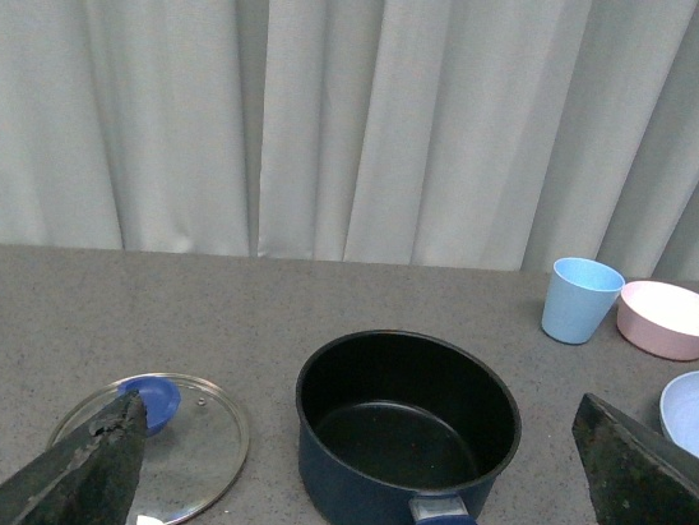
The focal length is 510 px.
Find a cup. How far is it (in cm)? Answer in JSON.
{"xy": [583, 288], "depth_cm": 55.7}
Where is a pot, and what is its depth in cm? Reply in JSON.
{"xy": [410, 428], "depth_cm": 46.4}
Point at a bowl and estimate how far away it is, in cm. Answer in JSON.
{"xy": [665, 313], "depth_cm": 64.1}
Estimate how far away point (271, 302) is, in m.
0.641
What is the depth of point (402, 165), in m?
0.648
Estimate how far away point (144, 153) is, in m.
0.665
